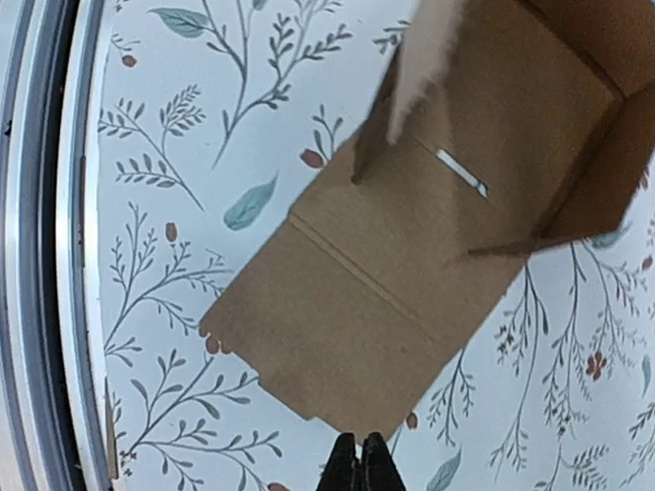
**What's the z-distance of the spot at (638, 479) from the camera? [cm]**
~19.3 centimeters.

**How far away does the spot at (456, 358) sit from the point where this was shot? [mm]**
~191 millimeters.

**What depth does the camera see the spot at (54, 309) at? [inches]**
~7.9 inches.

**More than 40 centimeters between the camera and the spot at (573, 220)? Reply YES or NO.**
NO.

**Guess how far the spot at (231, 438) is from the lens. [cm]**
~18.7 centimeters.

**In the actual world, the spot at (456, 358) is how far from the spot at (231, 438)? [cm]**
~10.8 centimeters.

